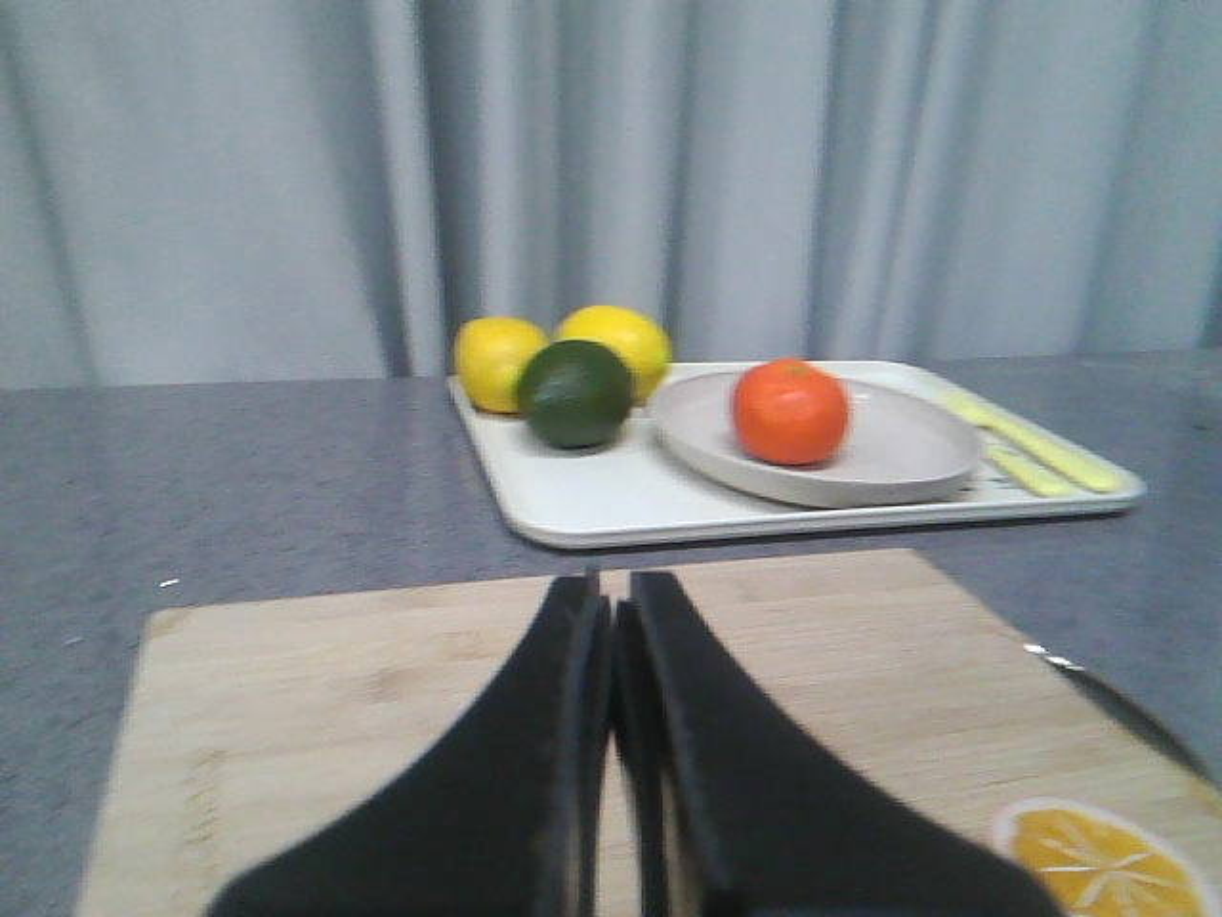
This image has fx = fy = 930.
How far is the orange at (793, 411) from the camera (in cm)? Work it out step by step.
Actual span: about 6.6 cm
Edge pixels: (734, 411), (848, 411)
Span in the image = 848 - 734 = 114 px
Depth = focal length * actual span / span in the image = 930 * 6.6 / 114 = 53.8 cm
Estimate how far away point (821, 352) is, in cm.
82.8
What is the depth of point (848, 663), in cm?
35.4
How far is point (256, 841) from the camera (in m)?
0.257
